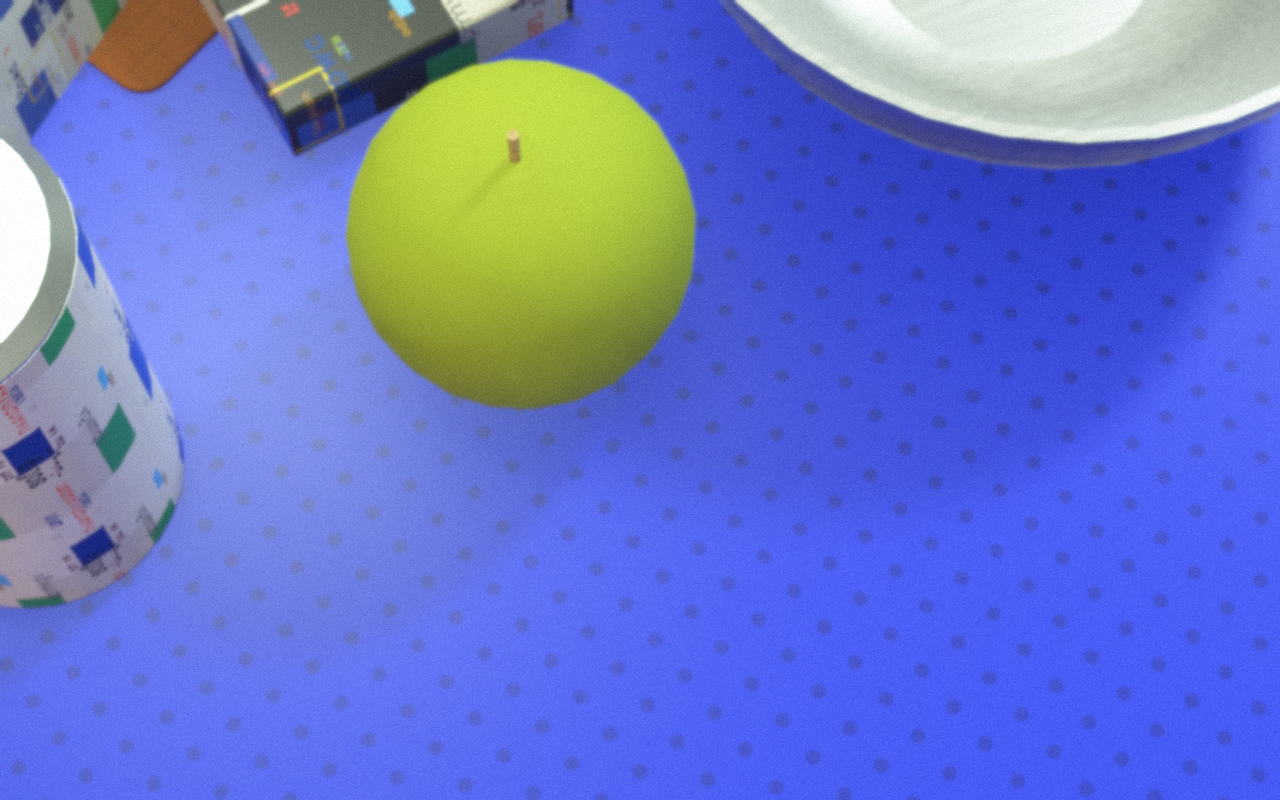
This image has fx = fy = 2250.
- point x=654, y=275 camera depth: 48.9 cm.
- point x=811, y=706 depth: 50.8 cm.
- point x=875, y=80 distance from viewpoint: 55.4 cm.
